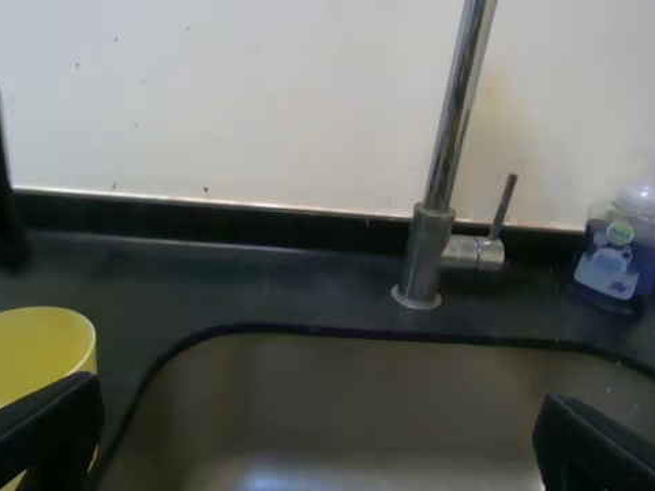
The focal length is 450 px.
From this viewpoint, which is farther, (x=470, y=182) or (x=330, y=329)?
(x=470, y=182)

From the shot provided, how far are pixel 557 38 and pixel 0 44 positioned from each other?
54.3 centimetres

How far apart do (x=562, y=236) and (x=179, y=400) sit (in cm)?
44.0

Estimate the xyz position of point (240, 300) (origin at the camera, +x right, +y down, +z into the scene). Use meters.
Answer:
(-0.080, 0.051, 0.413)

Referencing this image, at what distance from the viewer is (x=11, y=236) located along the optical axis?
194 mm

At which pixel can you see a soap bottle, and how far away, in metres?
(621, 253), 0.435 metres

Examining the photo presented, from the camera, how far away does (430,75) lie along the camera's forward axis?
449 millimetres

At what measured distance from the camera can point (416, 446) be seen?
436mm

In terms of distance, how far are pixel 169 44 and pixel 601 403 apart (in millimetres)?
523

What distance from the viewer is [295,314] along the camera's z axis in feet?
1.319

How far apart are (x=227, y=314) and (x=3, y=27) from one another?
0.350 meters

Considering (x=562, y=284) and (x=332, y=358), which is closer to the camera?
(x=332, y=358)

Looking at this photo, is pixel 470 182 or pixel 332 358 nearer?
pixel 332 358

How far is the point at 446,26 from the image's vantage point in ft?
1.414

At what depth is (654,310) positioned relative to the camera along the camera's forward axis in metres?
0.467

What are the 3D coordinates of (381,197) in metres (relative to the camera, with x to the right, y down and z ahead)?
(0.060, -0.054, 0.502)

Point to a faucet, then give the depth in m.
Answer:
(444, 179), 0.378 m

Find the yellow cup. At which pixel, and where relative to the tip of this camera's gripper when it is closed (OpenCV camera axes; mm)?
(0, 367), offset (-180, 33, 146)

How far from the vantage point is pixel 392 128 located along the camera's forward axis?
47.1cm

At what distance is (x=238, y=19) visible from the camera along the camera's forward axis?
0.424 meters
